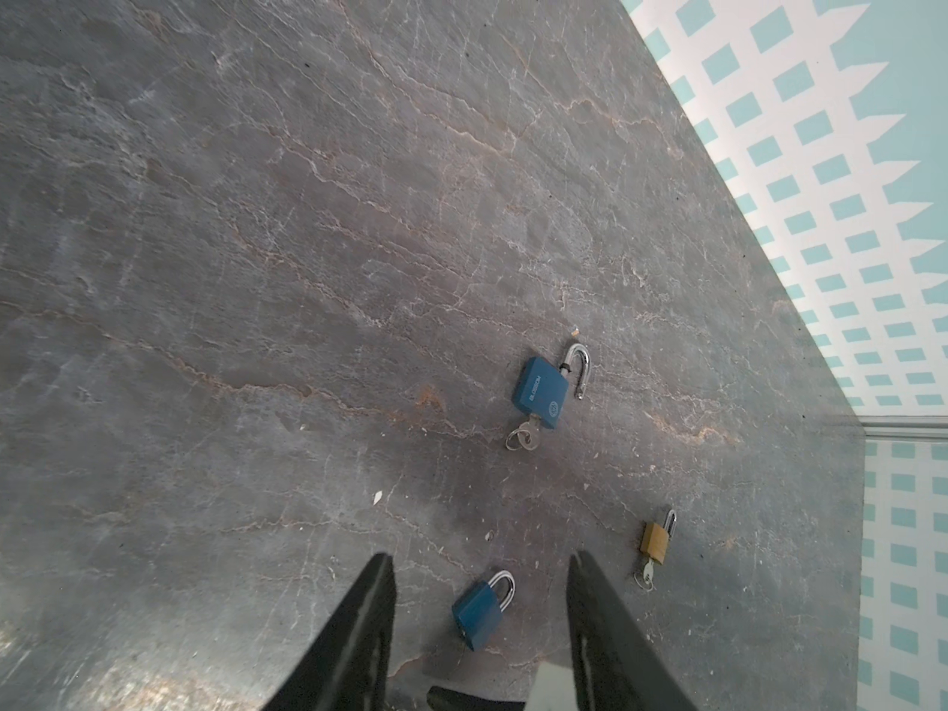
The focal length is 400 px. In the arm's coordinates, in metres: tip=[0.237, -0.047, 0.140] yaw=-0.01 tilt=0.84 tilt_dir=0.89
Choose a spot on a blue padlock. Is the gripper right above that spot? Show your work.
Blue padlock: at (476, 610)
Going straight down, the gripper lands at: (320, 493)
Error right in the picture: about 0.088 m
Error up in the picture: about -0.069 m
Picture right, in the arm's axes = (cos(yaw), sin(yaw)) = (cos(-0.01), sin(-0.01)) = (1.000, -0.010)
Picture up, in the arm's axes = (-sin(yaw), cos(yaw)) = (0.010, 1.000)
Move = error right * picture right + error up * picture up = 0.088 * (1.000, -0.010) + (-0.069) * (0.010, 1.000) = (0.087, -0.070) m
Goal = tip + move = (0.237, -0.047) + (0.087, -0.070) = (0.324, -0.117) m
Length of the move = sqrt(0.087^2 + (-0.070)^2) = 0.112 m
Lined up (within 0.02 m)? 0.112 >= 0.02, so no
